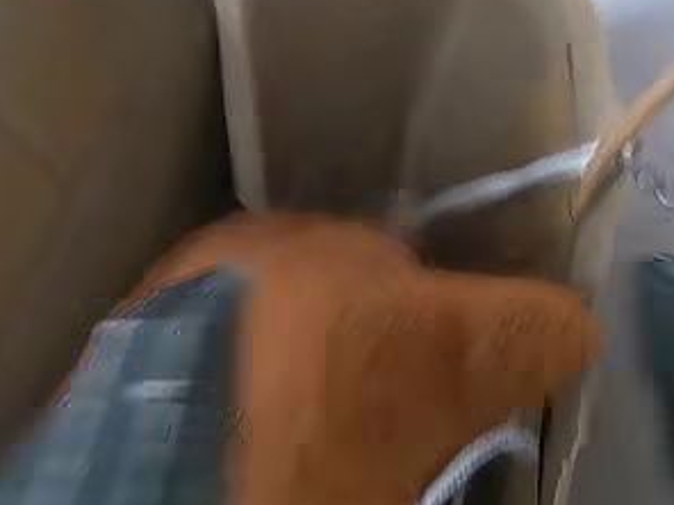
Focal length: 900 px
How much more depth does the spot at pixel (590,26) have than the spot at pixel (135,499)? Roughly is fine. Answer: By about 77 millimeters.
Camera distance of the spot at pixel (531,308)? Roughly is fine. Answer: Approximately 123 millimeters.
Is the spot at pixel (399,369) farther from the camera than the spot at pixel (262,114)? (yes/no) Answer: No.
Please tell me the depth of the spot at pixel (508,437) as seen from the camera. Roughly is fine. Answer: Around 123 millimeters.
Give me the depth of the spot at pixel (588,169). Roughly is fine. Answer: Estimated at 124 millimeters.
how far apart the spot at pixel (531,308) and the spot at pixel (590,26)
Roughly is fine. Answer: Straight line: 48 millimeters.
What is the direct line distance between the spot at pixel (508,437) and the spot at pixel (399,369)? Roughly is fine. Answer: About 18 millimeters apart.
